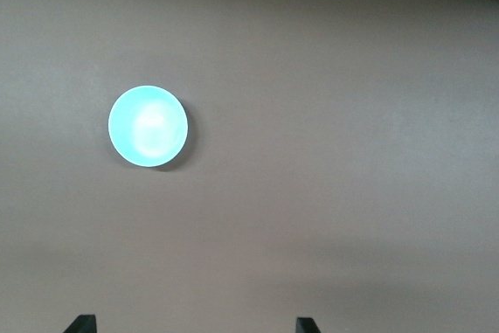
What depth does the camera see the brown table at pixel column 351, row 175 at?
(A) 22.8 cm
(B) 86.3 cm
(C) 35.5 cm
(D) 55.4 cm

(D) 55.4 cm

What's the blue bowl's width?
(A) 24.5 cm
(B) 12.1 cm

(B) 12.1 cm

